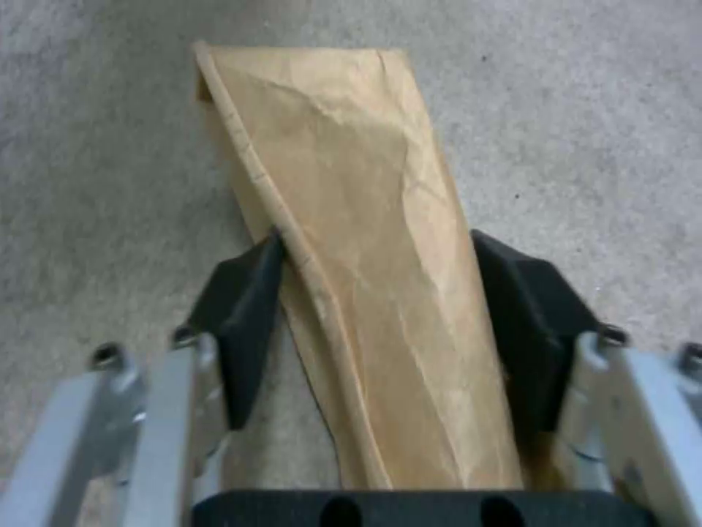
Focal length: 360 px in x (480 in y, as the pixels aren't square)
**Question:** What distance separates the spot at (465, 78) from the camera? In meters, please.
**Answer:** 0.217m

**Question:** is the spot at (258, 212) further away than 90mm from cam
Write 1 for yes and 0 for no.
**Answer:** 1

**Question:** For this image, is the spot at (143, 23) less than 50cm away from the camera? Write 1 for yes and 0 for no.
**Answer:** 1

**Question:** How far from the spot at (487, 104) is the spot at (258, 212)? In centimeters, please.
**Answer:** 15.2cm

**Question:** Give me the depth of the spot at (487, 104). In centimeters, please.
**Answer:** 21.2cm

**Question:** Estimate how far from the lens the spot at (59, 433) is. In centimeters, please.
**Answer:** 6.1cm

